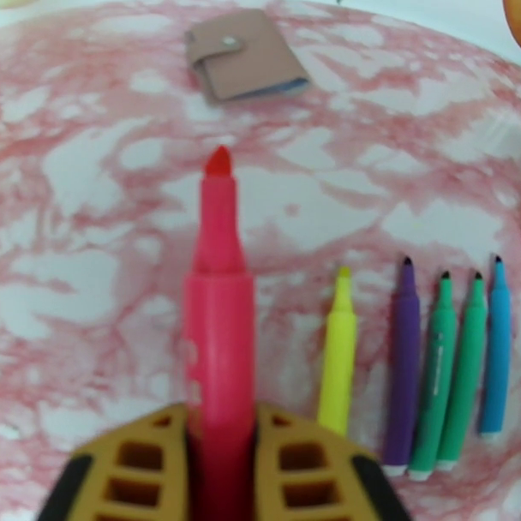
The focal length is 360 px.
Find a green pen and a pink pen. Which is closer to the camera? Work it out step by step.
Green pen: pixel (473, 335), depth ≈ 16.3 cm
Pink pen: pixel (220, 301), depth ≈ 6.9 cm
Depths: 6.9 < 16.3
Closer: pink pen
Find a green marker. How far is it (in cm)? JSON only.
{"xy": [444, 320], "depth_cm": 17.0}
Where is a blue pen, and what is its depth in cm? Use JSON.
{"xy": [501, 315], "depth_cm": 16.7}
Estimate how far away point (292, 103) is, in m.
0.244
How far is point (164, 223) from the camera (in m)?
0.206
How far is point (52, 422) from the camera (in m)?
0.159
